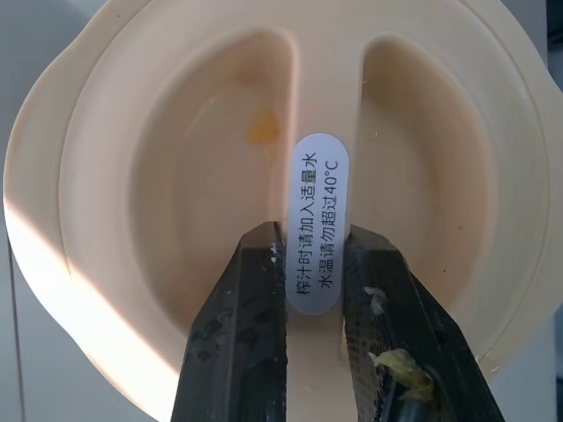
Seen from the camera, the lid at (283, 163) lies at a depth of 9.3 cm.
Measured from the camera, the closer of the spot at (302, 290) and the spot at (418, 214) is the spot at (302, 290).
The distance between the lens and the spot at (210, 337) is 6.4 cm.
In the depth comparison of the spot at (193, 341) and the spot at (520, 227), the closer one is the spot at (193, 341).
